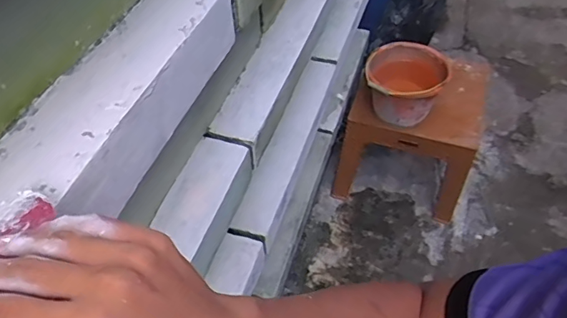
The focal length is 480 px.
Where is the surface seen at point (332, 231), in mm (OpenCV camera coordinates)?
(196, 288, 1904)

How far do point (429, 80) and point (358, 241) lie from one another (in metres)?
0.678

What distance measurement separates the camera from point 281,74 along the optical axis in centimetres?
88.6

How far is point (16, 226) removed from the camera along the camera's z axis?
31.0 cm

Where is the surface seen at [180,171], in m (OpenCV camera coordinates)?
(-0.158, 0.019, 0.728)

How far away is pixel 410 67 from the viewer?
1.568 meters

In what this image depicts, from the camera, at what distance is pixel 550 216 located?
1.773 meters

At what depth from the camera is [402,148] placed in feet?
5.503

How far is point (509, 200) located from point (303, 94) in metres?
1.100

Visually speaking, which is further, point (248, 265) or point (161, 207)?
point (248, 265)

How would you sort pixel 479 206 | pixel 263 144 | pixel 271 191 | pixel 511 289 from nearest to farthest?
pixel 511 289
pixel 263 144
pixel 271 191
pixel 479 206

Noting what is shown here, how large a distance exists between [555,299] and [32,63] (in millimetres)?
446

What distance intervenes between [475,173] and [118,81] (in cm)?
184.4

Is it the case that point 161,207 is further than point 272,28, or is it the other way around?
point 272,28

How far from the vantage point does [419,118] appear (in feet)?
5.103

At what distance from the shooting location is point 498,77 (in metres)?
2.357

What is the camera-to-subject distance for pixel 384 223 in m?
1.915

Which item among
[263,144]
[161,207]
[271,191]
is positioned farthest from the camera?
[271,191]

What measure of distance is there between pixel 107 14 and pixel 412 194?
1671mm

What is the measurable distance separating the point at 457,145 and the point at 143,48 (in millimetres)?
1332

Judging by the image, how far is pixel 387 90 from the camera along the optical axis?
1.488 m

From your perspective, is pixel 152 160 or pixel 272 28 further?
pixel 272 28

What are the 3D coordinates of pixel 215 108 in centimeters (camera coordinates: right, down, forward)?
(-11.8, -8.9, 82.9)
